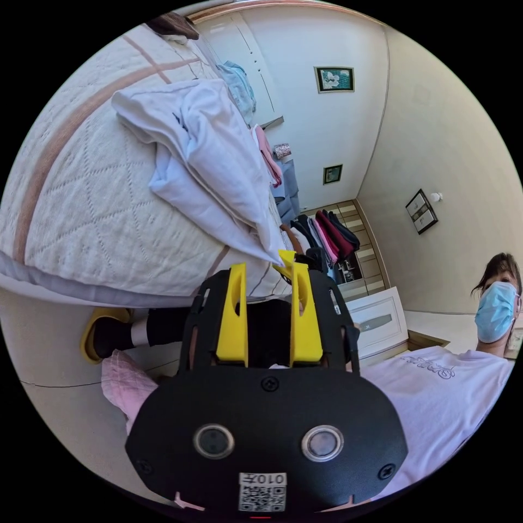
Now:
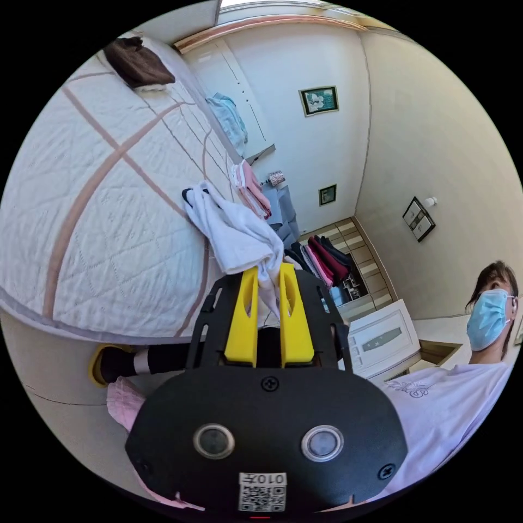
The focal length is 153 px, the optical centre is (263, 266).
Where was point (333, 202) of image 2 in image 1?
[337, 182]
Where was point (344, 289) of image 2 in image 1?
[338, 270]
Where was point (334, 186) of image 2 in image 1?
[340, 166]
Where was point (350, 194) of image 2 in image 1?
[355, 176]
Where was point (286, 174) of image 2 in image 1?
[292, 148]
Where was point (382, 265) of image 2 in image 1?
[379, 252]
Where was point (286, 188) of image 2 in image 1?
[291, 162]
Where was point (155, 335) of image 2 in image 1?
[169, 293]
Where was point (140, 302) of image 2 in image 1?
[158, 241]
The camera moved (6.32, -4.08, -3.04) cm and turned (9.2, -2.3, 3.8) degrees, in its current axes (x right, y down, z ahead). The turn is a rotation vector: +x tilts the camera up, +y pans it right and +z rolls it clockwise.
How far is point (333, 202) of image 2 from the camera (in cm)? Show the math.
In image 1: (337, 182)
Lens distortion: too large to triangulate
Estimated depth ≈ 357.8 cm
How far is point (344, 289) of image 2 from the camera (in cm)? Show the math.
In image 1: (338, 270)
Lens distortion: too large to triangulate
Estimated depth ≈ 386.3 cm
